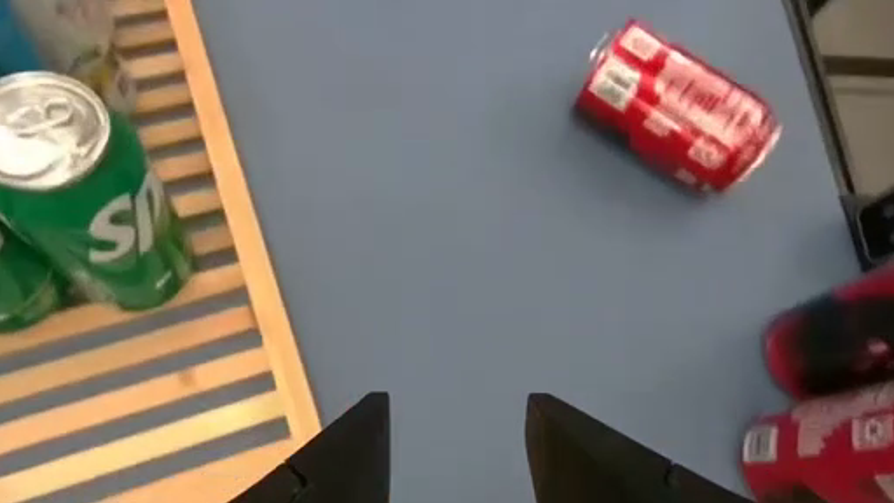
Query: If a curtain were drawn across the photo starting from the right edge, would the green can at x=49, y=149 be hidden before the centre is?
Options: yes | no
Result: no
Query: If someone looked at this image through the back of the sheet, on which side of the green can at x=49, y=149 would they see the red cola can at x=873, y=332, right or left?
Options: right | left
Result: left
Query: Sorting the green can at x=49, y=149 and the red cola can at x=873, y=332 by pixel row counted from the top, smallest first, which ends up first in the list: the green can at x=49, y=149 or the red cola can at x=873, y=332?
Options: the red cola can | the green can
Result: the green can
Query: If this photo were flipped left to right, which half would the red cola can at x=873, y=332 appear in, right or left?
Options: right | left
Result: left
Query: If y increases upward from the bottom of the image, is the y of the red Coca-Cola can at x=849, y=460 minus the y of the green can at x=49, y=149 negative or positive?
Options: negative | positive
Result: negative
